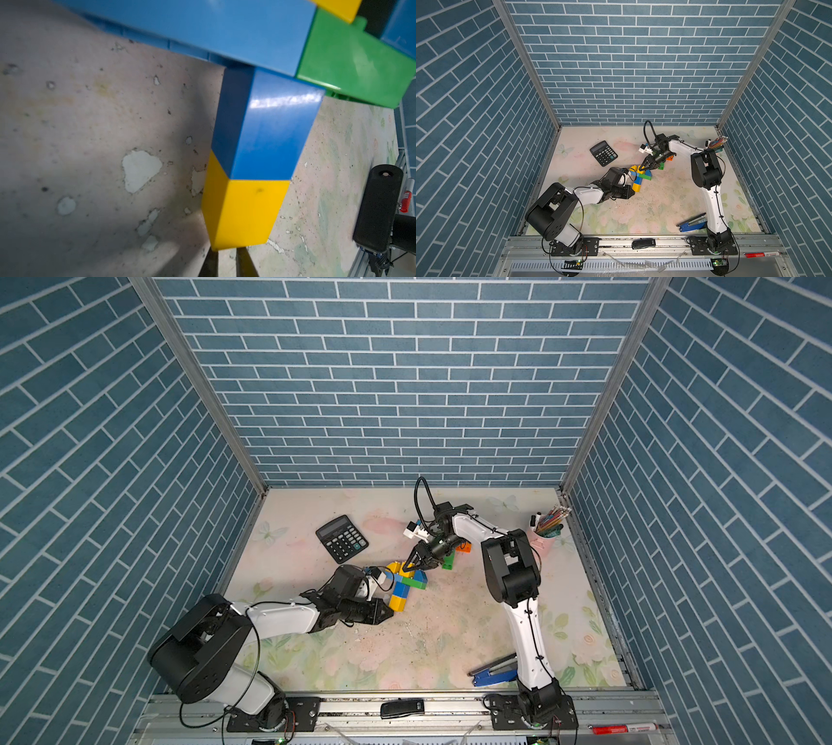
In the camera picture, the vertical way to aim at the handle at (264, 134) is up.
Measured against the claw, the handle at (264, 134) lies right.
